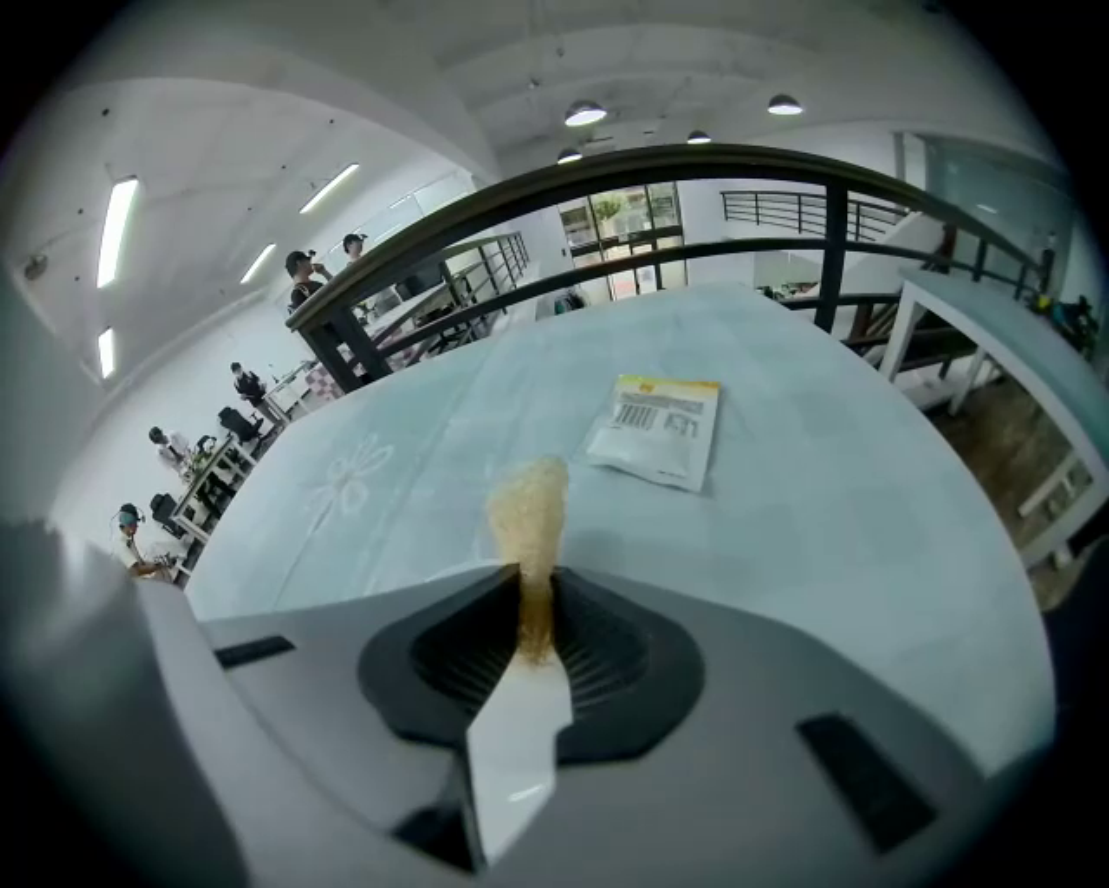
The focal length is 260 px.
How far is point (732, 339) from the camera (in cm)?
24.2
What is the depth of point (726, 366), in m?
0.21
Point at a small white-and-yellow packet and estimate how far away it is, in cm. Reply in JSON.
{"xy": [654, 429], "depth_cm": 18.8}
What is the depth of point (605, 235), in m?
4.41
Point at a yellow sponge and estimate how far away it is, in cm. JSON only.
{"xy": [529, 510], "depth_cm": 10.3}
